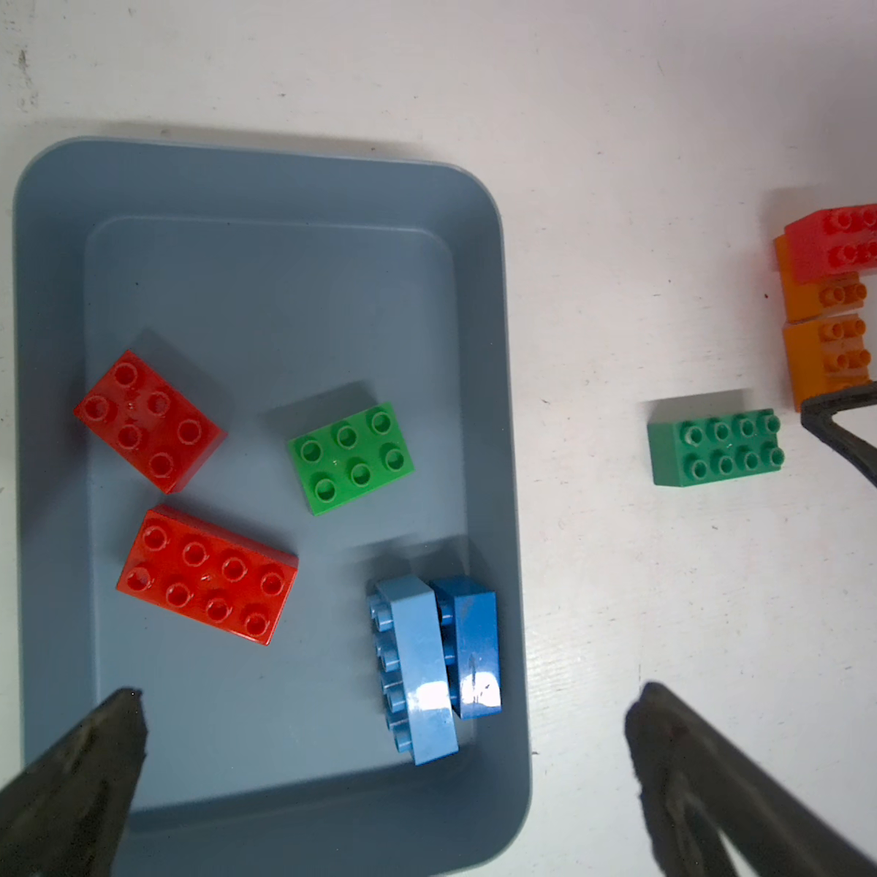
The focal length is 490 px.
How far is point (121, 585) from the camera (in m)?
0.191
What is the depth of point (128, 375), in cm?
19.6
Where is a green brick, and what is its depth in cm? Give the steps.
Location: (348, 458)
Edge pixels: (299, 479), (402, 437)
Span in the image = sqrt((402 - 299)^2 + (479 - 437)^2) = 111 px
Actual span: about 4.7 cm
Depth = focal length * actual span / span in the image = 490 * 4.7 / 111 = 20.7 cm
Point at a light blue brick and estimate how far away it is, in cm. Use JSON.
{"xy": [402, 601], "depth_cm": 20.1}
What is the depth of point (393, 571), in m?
0.233
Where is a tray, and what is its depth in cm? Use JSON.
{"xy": [300, 281], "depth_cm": 23.1}
